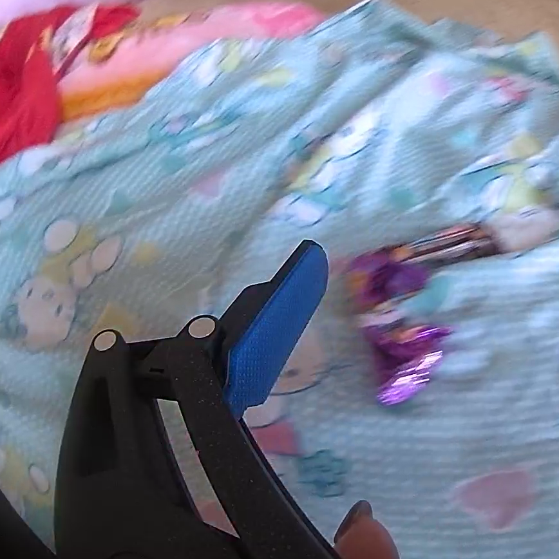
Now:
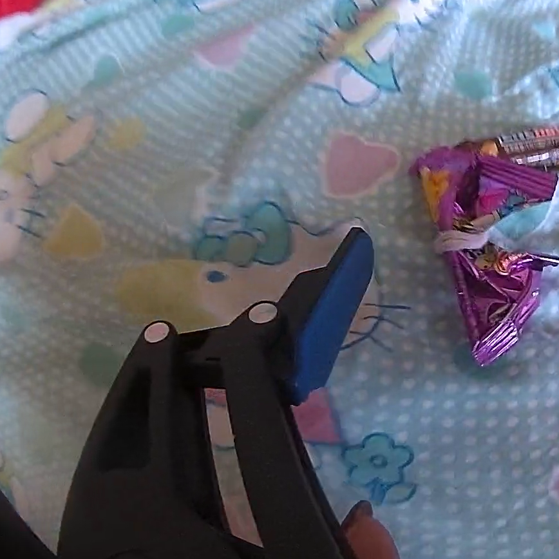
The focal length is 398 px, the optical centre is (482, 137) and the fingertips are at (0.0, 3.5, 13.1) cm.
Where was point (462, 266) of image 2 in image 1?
[373, 337]
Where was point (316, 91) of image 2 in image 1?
[277, 217]
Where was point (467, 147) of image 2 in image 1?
[385, 251]
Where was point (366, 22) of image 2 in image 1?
[314, 155]
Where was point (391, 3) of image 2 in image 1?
[329, 139]
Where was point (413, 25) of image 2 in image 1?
[349, 154]
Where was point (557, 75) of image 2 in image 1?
[473, 177]
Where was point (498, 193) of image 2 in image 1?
[406, 284]
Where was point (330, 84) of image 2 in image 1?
[287, 210]
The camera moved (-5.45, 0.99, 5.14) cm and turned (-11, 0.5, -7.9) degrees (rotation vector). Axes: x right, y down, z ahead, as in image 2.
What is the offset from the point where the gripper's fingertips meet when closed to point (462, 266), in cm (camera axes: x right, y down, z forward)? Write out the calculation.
In image 1: (373, 337)
Lens distortion: too large to triangulate
Depth: about 12.3 cm
Right of the camera = (x - centre x) * depth / focal length = (462 - 482) * 12.3 / 398 = -0.6 cm
Down from the camera = (y - centre y) * depth / focal length = (266 - 137) * 12.3 / 398 = 4.0 cm
From the fingertips = (right, down, depth) - fingertips = (-0.6, 4.0, 12.3) - (0.0, 3.5, 13.1) = (-0.6, 0.5, -0.8) cm
Between the fingers? yes
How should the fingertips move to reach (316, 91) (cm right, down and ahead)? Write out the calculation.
In image 1: (277, 217)
Lens distortion: too large to triangulate
Depth: about 15.4 cm
Right of the camera: about -6.9 cm
Down from the camera: about -1.9 cm
From the fingertips = (right, down, depth) - fingertips = (-6.9, -1.9, 15.4) - (0.0, 3.5, 13.1) = (-6.9, -5.4, 2.3) cm
Between the fingers? no
